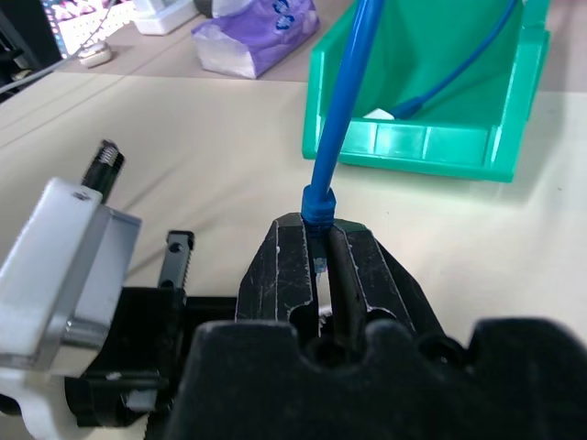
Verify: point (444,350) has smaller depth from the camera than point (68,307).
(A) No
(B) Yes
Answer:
B
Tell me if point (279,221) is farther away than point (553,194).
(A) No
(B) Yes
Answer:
A
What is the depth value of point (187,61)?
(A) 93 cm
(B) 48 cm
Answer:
B
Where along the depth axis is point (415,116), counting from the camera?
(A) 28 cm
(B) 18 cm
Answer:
A
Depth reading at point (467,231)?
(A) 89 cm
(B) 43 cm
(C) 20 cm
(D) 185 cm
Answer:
C
